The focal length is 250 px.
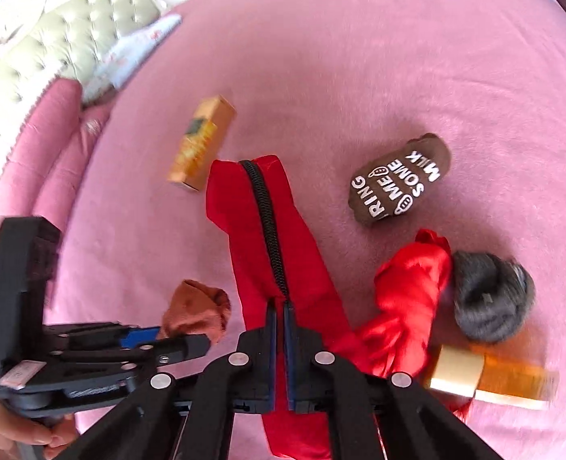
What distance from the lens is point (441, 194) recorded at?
167 mm

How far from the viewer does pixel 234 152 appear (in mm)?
275

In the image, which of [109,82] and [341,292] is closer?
[341,292]

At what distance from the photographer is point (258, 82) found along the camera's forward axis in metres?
0.301

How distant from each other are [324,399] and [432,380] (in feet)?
0.328

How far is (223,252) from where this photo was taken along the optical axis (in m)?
0.238

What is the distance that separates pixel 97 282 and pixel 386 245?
438mm

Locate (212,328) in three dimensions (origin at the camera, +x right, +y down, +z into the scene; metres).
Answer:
(-0.052, 0.072, 0.167)

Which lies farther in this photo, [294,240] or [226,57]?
[226,57]

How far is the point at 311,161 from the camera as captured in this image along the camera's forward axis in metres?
0.225

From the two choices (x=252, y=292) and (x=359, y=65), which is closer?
(x=252, y=292)

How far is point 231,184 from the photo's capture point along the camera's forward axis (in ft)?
0.488

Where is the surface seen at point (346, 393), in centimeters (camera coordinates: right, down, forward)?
(1.9, 4.6, 5.8)

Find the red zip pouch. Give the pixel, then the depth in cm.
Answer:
(277, 260), 12.6 cm

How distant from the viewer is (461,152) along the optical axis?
167 mm

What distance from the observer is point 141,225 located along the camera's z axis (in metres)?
0.315

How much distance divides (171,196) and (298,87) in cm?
21.3

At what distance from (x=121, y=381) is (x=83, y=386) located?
0.022 meters
